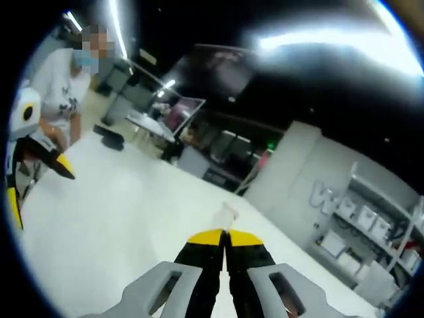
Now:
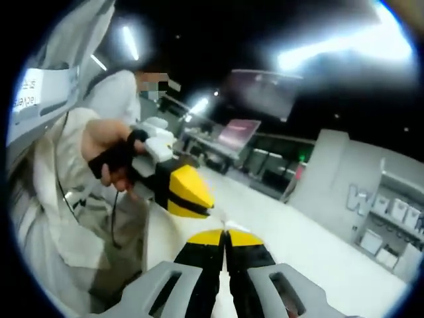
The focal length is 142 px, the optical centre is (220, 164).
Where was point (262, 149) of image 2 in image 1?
[230, 131]
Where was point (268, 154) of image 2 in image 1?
[236, 136]
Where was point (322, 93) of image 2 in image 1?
[301, 85]
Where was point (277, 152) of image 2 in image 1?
[245, 136]
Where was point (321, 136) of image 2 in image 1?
[292, 127]
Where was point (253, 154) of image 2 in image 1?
[221, 135]
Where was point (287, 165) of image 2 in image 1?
[254, 150]
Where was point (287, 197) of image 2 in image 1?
[247, 184]
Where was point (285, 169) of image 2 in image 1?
[251, 154]
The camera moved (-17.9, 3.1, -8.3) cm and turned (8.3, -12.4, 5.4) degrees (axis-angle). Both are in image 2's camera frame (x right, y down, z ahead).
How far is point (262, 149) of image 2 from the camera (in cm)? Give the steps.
Same point in image 1: (230, 131)
Lens distortion: small
With the camera's turn undone = (230, 131) rotated by (-8.3, 12.4, -5.4) degrees = (259, 149)
Disparity in x = 259 - 262 = -3 px, too small to triangulate
Depth: about 396.7 cm
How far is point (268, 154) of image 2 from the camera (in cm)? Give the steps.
Same point in image 1: (236, 136)
Lens distortion: small
With the camera's turn undone = (236, 136) rotated by (-8.3, 12.4, -5.4) degrees = (266, 153)
Disparity in x = 266 - 268 = -2 px, too small to triangulate
Depth: about 377.6 cm
